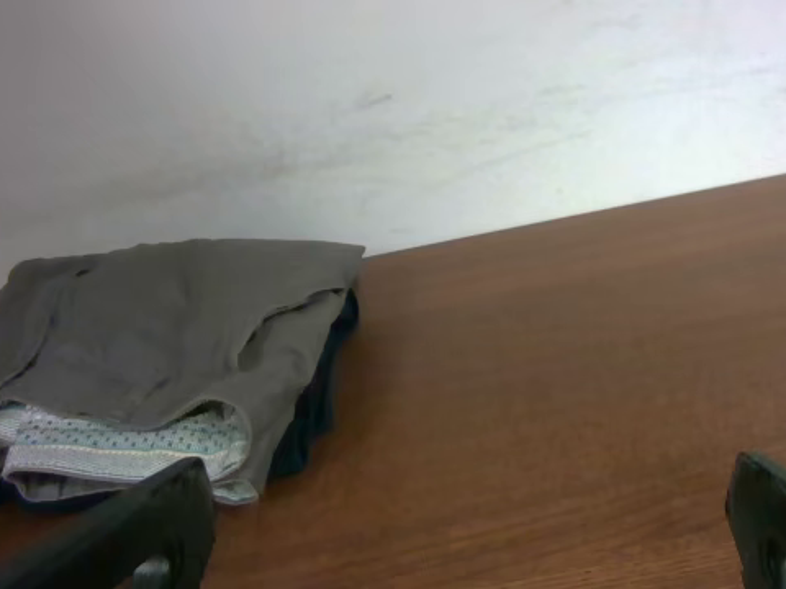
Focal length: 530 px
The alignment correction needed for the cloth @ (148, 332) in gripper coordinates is 23.6 centimeters left and 12.0 centimeters down.
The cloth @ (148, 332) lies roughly 37.1 centimeters from the fingertips.
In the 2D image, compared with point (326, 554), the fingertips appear higher.
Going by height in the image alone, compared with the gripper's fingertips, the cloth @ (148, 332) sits higher.
